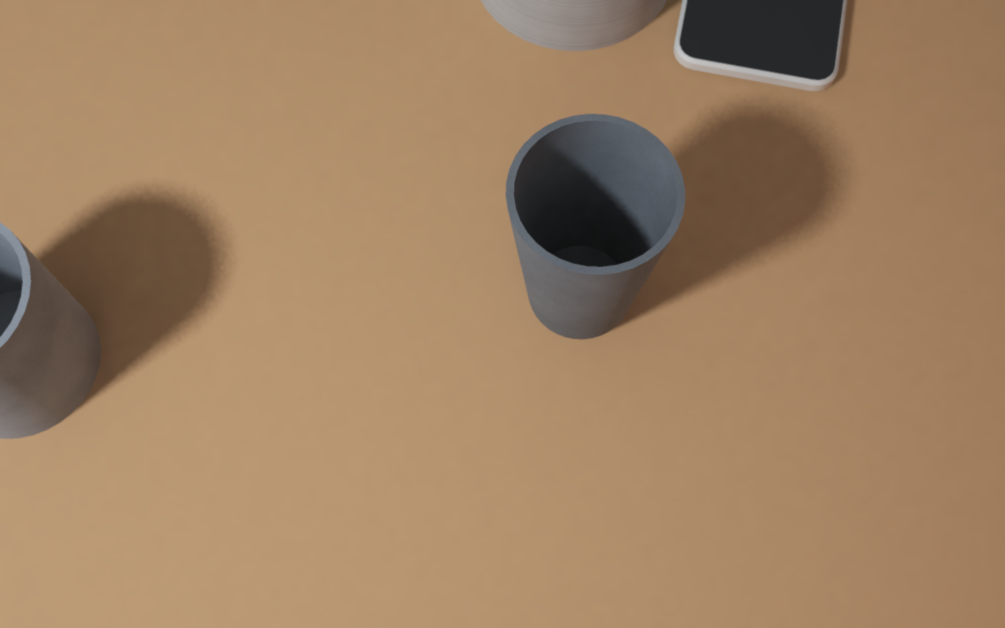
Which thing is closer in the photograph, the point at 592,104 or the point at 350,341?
the point at 350,341

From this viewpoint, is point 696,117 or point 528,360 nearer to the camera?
point 528,360

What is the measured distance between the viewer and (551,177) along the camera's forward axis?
1.492 ft

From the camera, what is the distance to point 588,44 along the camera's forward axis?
54.8 centimetres

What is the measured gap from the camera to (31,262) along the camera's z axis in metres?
0.43

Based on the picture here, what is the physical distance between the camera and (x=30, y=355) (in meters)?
0.43

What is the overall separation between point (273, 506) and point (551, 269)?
15.8 centimetres

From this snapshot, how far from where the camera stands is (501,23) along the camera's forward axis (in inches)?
21.91

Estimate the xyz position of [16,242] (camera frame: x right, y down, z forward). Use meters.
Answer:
(-0.182, -0.027, 0.430)

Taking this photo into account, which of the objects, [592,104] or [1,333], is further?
[592,104]

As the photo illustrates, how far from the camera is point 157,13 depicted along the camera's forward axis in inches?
22.06

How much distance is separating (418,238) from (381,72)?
0.292ft

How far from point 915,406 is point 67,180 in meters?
0.39

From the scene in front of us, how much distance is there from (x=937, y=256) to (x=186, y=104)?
0.35m

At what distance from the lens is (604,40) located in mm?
547

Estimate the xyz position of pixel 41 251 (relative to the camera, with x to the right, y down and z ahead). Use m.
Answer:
(-0.207, -0.028, 0.515)

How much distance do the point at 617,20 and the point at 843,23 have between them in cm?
11.0

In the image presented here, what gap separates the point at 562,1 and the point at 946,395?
0.788ft

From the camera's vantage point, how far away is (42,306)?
43.4 cm

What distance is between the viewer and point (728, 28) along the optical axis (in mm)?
547

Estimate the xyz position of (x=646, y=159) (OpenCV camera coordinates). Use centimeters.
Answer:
(5.5, -5.9, 43.6)
